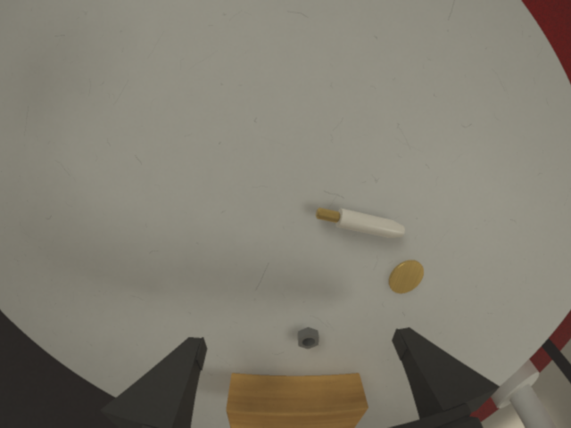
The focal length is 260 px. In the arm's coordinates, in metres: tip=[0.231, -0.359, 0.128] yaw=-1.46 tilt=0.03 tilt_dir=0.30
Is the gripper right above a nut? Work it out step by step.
Nut: at (308, 341)
Where the gripper would land: (298, 303)
Error right in the picture ≈ 0.007 m
Error up in the picture ≈ -0.031 m
Picture right, in the arm's axes = (cos(yaw), sin(yaw)) = (cos(-1.46), sin(-1.46)) = (0.111, -0.994)
Picture up, in the arm's axes = (-sin(yaw), cos(yaw)) = (0.994, 0.111)
Move = error right · picture right + error up · picture up = 0.007 · (0.111, -0.994) + (-0.031) · (0.994, 0.111) = (-0.030, -0.010) m
Target = tip + move = (0.231, -0.359) + (-0.030, -0.010) = (0.201, -0.369) m
Distance to move = √((-0.030)² + (-0.010)²) = 0.032 m
Lined up (within 0.02 m)? 0.032 ≥ 0.02, so no
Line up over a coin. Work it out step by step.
Coin: at (406, 276)
Where the gripper would land: (298, 303)
Error right in the picture ≈ 0.063 m
Error up in the picture ≈ 0.016 m
Picture right, in the arm's axes = (cos(yaw), sin(yaw)) = (cos(-1.46), sin(-1.46)) = (0.111, -0.994)
Picture up, in the arm's axes = (-sin(yaw), cos(yaw)) = (0.994, 0.111)
Move = error right · picture right + error up · picture up = 0.063 · (0.111, -0.994) + 0.016 · (0.994, 0.111) = (0.023, -0.061) m
Target = tip + move = (0.231, -0.359) + (0.023, -0.061) = (0.254, -0.420) m
Distance to move = √(0.023² + (-0.061)²) = 0.065 m
Lined up before moving (within 0.02 m)? 0.065 ≥ 0.02, so no
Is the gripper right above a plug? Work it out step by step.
Plug: at (361, 222)
Where the gripper would land: (298, 303)
Error right in the picture ≈ 0.028 m
Error up in the picture ≈ 0.054 m
Picture right, in the arm's axes = (cos(yaw), sin(yaw)) = (cos(-1.46), sin(-1.46)) = (0.111, -0.994)
Picture up, in the arm's axes = (-sin(yaw), cos(yaw)) = (0.994, 0.111)
Move = error right · picture right + error up · picture up = 0.028 · (0.111, -0.994) + 0.054 · (0.994, 0.111) = (0.057, -0.022) m
Target = tip + move = (0.231, -0.359) + (0.057, -0.022) = (0.288, -0.381) m
Distance to move = √(0.057² + (-0.022)²) = 0.061 m
Lined up (within 0.02 m)? 0.061 ≥ 0.02, so no
